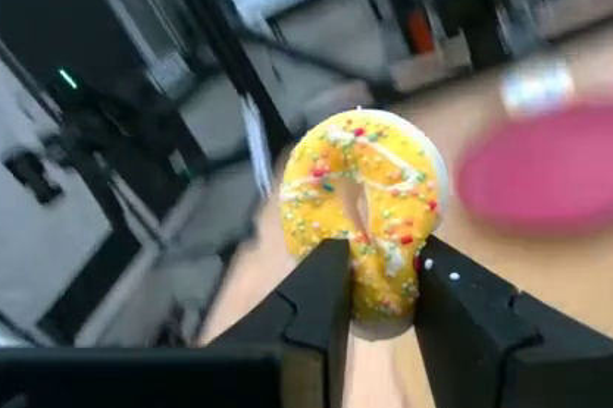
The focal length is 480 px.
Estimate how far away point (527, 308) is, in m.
0.068
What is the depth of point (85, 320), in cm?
227.5
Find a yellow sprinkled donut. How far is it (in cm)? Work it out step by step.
Location: (365, 148)
Endpoints: (280, 197), (426, 239)
Apparent size = sqrt((426 - 280)**2 + (239 - 197)**2) = 152 px
True size ~ 3.4 cm
Depth = focal length * true size / apparent size = 480 * 3.4 / 152 = 10.7 cm
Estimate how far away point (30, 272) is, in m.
2.228
